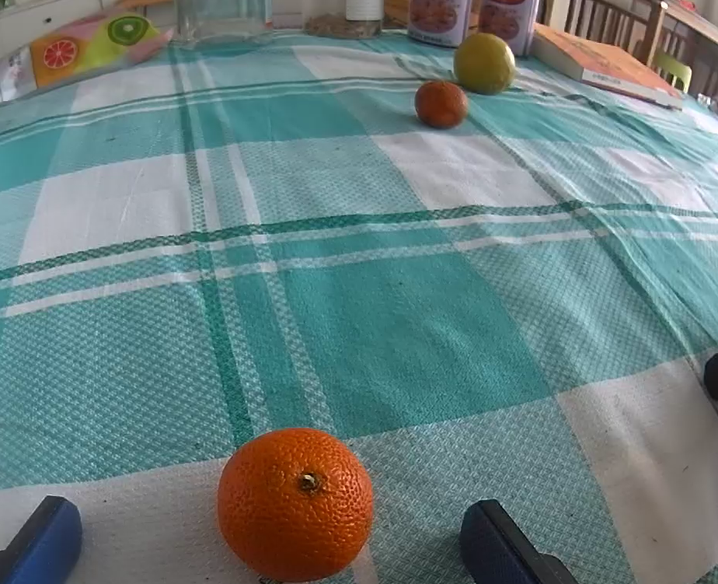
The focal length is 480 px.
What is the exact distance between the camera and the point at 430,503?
114 millimetres

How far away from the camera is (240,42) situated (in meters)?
0.381

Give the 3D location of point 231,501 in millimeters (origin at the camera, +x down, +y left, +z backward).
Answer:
(41, 24, -86)

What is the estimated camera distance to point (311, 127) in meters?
0.260

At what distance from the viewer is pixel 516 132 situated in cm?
29.8

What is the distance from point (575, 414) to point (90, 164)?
0.810 feet

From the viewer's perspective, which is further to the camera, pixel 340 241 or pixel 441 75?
pixel 441 75

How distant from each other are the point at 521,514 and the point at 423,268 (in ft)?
0.312

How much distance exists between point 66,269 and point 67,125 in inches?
6.26

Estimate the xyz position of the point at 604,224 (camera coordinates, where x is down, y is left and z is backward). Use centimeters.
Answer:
(-3.9, -13.0, -22.8)

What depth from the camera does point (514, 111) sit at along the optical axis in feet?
1.090

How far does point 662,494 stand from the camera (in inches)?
4.80

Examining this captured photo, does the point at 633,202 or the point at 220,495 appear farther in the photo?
the point at 633,202

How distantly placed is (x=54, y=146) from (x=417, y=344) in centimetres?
23.7

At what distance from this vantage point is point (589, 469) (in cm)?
12.7

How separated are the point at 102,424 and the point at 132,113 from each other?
0.745 ft

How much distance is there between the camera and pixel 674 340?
17.4 cm

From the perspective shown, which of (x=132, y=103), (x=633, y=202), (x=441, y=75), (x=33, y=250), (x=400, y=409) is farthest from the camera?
(x=441, y=75)

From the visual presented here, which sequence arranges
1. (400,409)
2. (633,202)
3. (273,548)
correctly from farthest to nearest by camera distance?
1. (633,202)
2. (400,409)
3. (273,548)

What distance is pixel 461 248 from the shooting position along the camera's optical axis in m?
0.192

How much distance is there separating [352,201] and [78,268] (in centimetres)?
11.6

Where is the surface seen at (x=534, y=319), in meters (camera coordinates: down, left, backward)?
(0.008, -0.064, -0.167)
